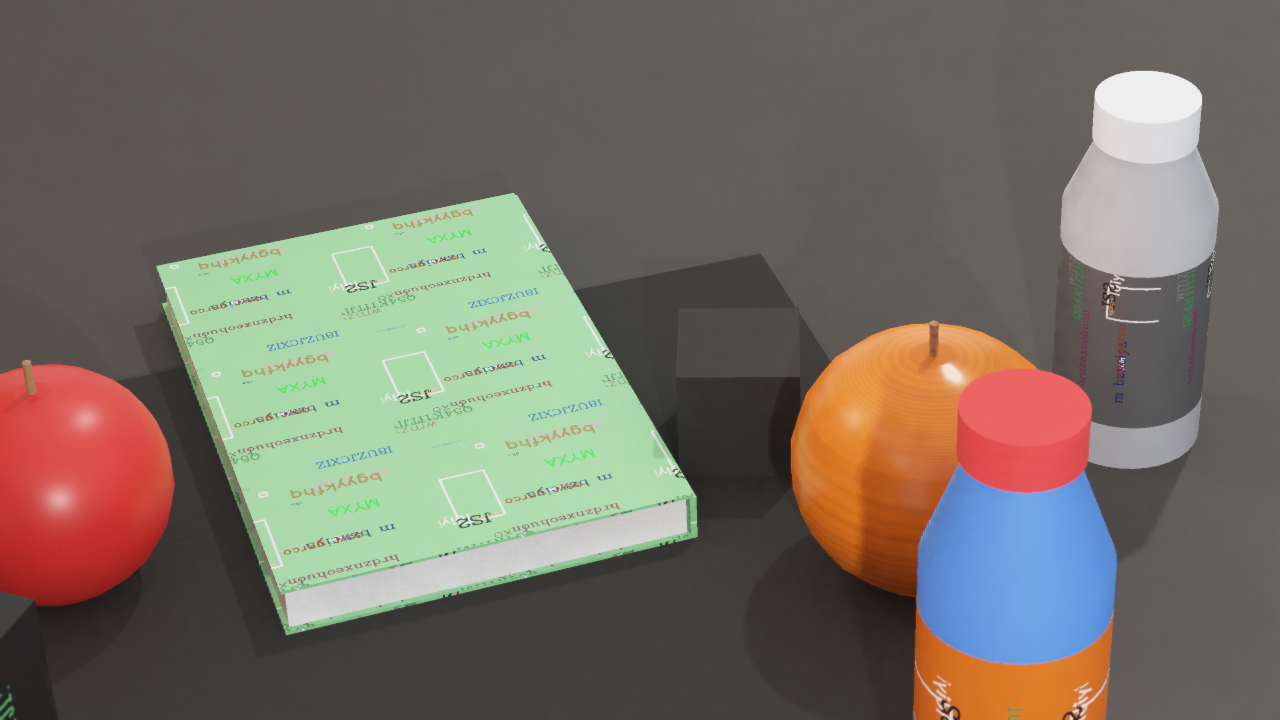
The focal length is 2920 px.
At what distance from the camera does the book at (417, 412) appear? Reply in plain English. Around 878mm.
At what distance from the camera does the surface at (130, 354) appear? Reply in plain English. Around 940mm.
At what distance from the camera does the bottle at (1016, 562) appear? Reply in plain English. Around 660mm.
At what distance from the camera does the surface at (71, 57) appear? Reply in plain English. Around 1106mm.
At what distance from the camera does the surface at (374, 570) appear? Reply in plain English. Around 816mm.
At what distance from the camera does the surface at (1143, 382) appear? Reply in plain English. Around 854mm.
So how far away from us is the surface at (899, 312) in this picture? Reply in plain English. I'd say 945mm.
